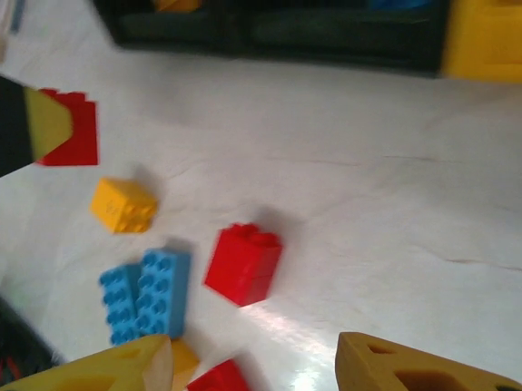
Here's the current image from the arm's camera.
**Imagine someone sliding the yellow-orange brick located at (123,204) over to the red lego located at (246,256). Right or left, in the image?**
Right

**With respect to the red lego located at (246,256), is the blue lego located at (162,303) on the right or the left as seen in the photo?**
Left

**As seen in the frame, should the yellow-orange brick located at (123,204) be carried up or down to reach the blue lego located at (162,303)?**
Down

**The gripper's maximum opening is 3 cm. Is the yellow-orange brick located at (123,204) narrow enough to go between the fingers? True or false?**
False

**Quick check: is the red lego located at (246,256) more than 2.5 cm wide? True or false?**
True

